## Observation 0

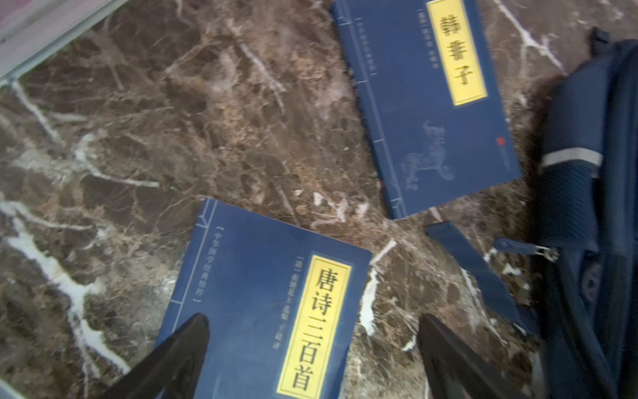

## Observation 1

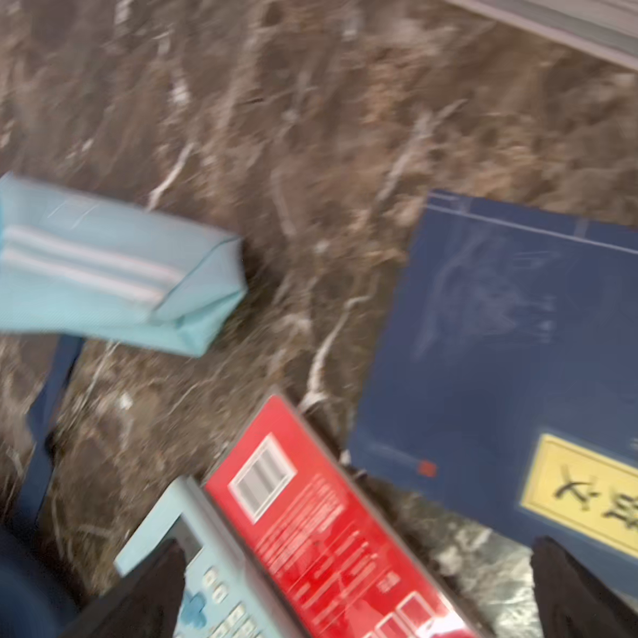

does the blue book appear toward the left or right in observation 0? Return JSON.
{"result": "right"}

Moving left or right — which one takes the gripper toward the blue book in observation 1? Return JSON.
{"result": "right"}

